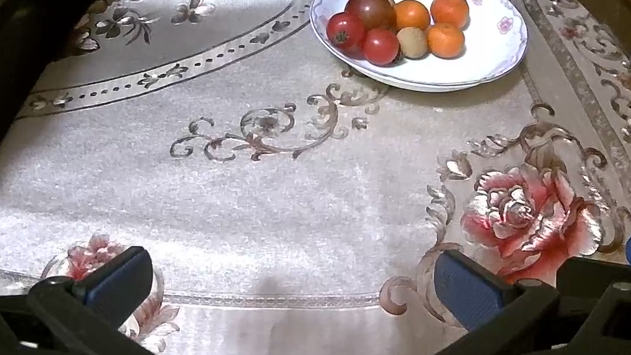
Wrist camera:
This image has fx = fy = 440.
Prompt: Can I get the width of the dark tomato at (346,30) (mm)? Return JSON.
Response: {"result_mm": 29}

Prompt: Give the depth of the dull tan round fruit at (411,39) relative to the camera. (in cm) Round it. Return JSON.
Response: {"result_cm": 32}

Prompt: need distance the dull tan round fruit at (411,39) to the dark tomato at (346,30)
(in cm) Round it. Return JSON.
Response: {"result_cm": 6}

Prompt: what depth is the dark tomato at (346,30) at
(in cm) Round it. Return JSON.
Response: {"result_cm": 31}

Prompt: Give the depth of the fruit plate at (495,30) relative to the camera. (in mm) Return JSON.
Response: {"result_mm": 338}

